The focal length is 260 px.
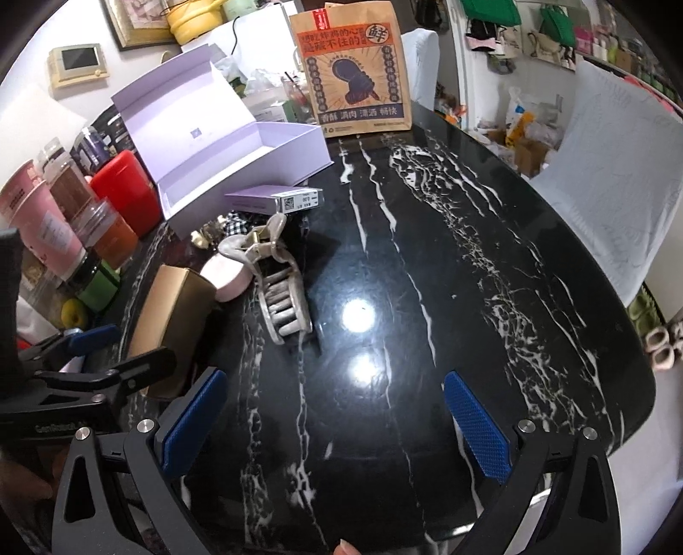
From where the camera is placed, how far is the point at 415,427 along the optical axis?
0.128 metres

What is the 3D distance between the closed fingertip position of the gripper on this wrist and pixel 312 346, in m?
0.049

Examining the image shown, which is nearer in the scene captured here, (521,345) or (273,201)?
(521,345)

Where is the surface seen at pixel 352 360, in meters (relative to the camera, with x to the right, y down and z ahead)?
(0.010, 0.044, 0.162)

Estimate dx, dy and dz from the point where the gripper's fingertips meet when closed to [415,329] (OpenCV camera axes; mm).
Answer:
(50, -12, 35)

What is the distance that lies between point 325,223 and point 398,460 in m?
0.210

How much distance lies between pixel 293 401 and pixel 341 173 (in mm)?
269

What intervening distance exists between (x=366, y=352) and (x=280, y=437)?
77mm

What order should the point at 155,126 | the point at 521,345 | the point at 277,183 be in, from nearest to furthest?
1. the point at 521,345
2. the point at 277,183
3. the point at 155,126

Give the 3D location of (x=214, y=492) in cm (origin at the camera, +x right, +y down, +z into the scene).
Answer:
(-8.1, 13.2, 12.1)

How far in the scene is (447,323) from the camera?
161 millimetres

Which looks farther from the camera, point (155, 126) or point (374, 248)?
point (155, 126)

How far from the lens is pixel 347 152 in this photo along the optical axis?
0.347 meters

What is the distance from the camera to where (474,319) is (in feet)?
0.516

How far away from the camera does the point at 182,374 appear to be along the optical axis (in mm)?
170

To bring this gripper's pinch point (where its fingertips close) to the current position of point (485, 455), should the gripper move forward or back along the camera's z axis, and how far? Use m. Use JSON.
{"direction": "back", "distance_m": 0.065}

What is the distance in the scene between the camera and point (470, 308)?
0.533ft

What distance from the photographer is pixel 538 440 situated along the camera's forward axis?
0.052 m

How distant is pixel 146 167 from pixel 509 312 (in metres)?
0.564

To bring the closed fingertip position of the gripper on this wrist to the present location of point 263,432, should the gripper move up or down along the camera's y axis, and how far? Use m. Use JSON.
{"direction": "down", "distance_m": 0.053}

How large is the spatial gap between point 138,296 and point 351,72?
17.21 inches

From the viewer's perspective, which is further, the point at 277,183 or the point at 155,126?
the point at 155,126

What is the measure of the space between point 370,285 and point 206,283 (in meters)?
0.126

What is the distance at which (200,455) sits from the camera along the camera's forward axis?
0.456 feet

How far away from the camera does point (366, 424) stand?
0.136 metres

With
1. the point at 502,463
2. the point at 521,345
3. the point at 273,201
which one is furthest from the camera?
the point at 273,201

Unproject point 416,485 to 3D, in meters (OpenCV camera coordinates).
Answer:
(0.043, 0.103, 0.107)
